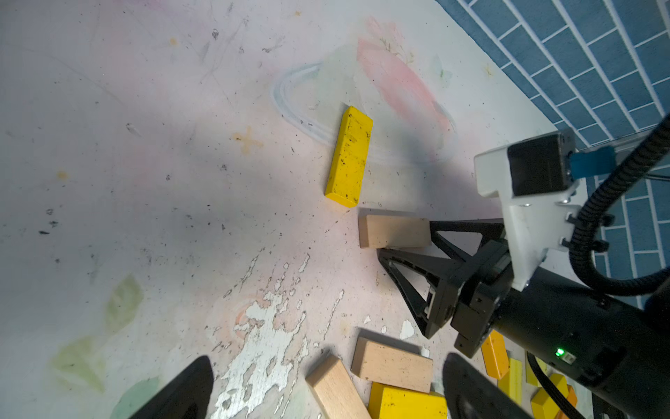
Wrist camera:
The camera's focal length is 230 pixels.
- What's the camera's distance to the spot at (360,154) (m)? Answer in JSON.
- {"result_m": 0.23}
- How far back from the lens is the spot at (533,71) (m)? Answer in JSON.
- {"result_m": 0.49}
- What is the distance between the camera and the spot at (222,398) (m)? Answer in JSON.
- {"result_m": 0.16}
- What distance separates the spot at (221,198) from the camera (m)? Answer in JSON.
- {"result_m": 0.17}
